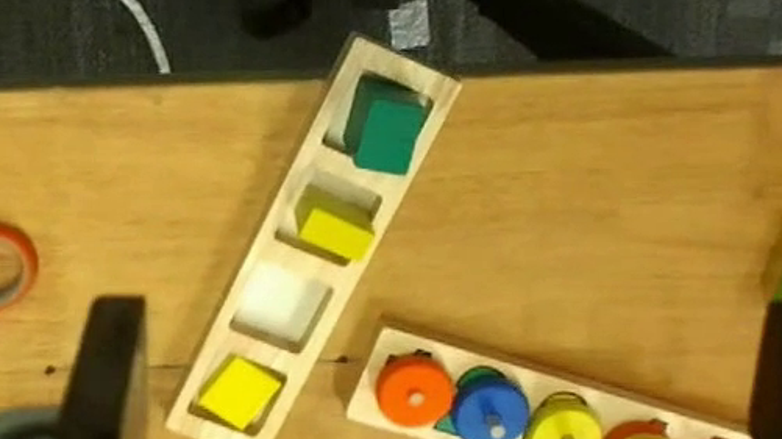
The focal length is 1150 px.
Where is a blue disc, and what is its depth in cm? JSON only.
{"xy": [490, 410], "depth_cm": 55.9}
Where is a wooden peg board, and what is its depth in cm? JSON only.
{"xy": [323, 167], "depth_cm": 53.0}
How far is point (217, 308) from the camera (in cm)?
55.6
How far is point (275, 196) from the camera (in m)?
0.533
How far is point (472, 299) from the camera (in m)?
0.563
